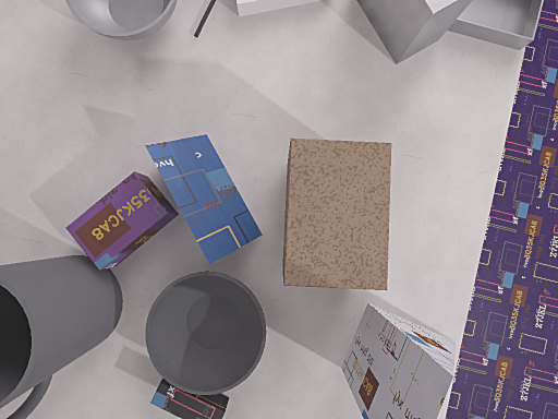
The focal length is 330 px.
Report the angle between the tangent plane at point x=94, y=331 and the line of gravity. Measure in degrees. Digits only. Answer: 0
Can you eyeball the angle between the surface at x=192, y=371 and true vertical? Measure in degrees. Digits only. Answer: 36
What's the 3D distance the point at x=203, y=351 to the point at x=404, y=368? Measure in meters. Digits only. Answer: 0.176
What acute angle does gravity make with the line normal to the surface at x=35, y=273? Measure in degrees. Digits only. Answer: 90
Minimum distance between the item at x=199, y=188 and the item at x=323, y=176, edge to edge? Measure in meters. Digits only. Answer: 0.020
